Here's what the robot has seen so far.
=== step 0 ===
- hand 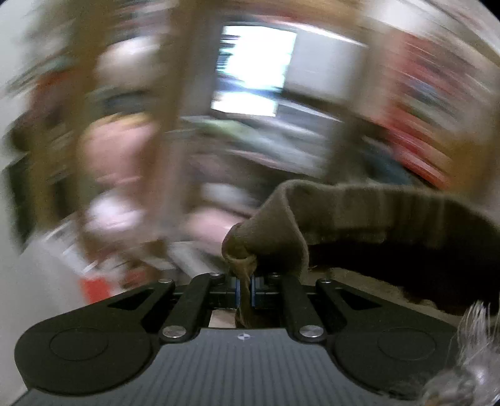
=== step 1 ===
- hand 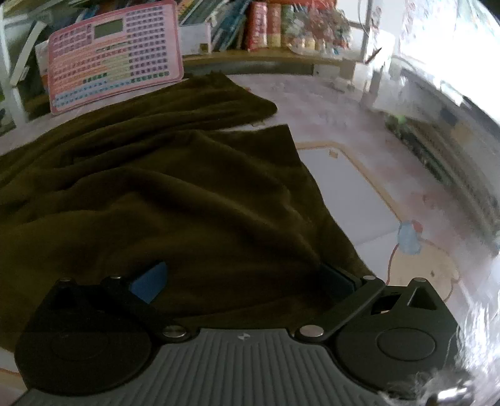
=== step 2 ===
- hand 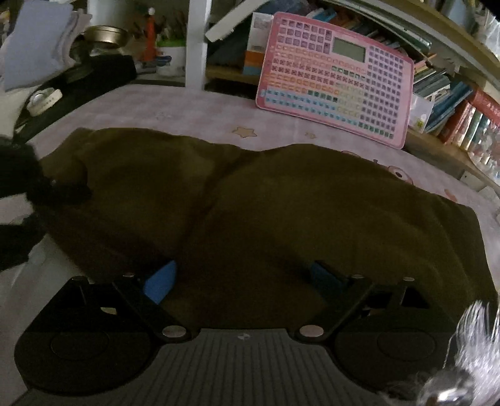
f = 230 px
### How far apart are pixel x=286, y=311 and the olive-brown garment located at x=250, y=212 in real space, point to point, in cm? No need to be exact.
8

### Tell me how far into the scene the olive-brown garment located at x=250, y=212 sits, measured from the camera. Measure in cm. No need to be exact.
18

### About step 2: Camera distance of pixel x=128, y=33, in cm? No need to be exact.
47

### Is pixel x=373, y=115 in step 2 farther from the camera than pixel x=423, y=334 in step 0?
Yes

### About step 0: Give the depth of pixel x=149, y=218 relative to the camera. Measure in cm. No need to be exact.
42

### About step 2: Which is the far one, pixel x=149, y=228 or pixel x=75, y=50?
pixel x=75, y=50

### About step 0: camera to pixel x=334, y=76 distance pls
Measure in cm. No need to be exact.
26

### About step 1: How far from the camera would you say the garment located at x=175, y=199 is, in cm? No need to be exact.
17

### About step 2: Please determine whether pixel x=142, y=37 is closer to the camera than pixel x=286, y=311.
No

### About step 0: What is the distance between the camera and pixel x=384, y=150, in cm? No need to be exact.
35

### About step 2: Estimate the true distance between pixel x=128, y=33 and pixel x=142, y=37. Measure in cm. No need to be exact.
6

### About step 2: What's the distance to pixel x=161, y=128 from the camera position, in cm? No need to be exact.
31

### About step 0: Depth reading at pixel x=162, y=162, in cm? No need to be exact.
39

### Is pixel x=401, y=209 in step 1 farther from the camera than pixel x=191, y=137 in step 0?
No

